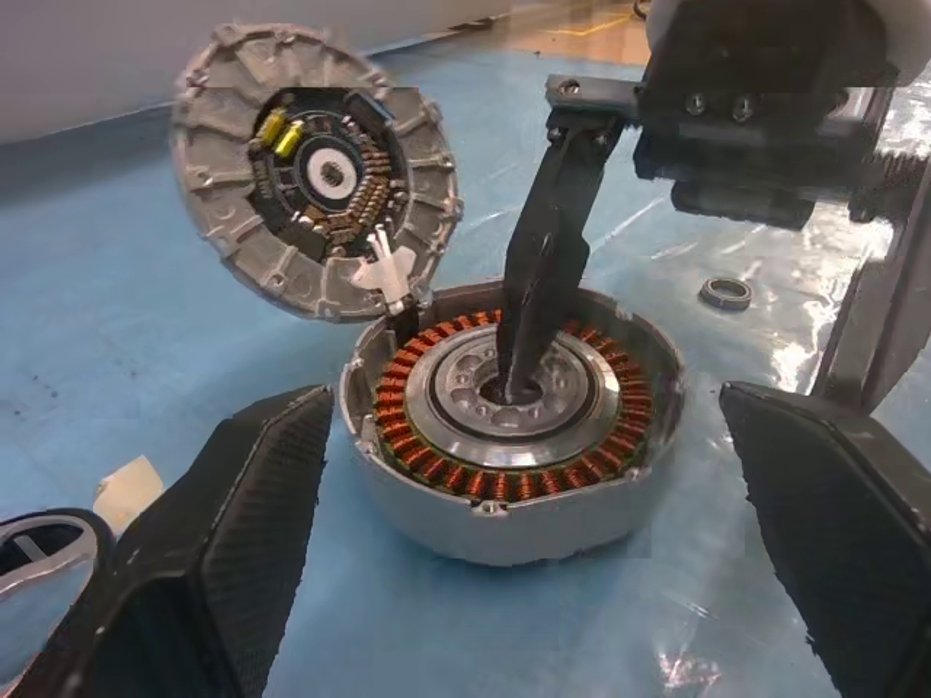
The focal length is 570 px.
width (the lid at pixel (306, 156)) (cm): 9
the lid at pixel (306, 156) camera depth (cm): 17
